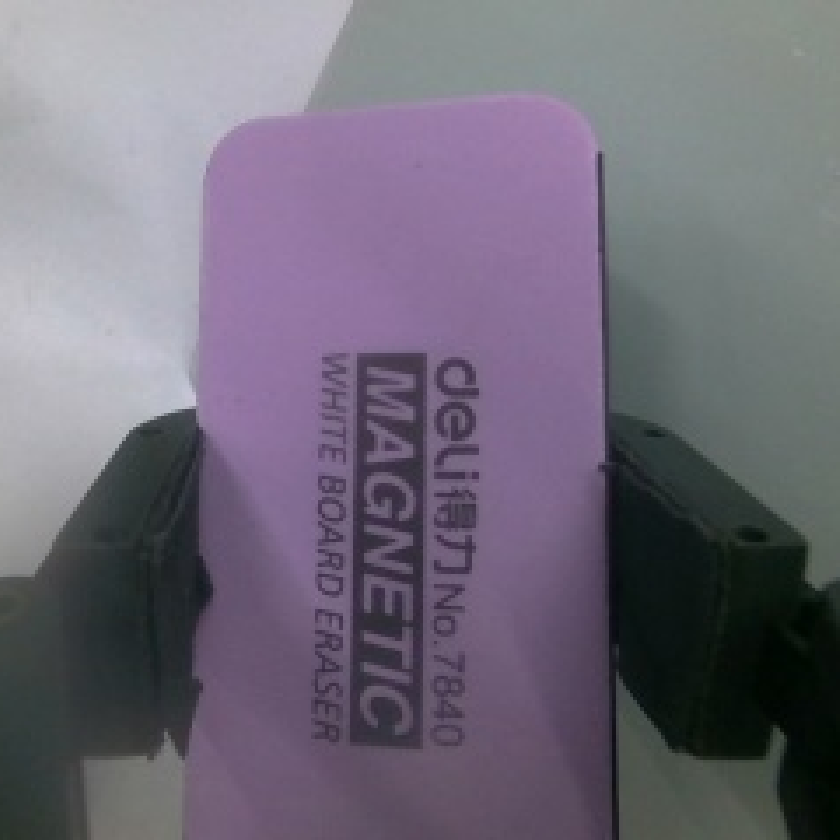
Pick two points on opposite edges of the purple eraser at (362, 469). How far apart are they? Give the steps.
True size ≈ 4.1 cm
Edges: (204, 469), (600, 469)
Apparent size = 600 - 204 = 396 px
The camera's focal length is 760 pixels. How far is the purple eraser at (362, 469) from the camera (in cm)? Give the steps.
Depth = focal length * true size / apparent size = 760 * 4.1 / 396 = 7.9 cm
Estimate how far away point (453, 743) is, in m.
0.075
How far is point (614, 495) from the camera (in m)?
0.078
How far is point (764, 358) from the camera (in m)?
0.097
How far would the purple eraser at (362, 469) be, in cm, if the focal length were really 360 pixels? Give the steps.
Depth = focal length * true size / apparent size = 360 * 4.1 / 396 = 3.7 cm
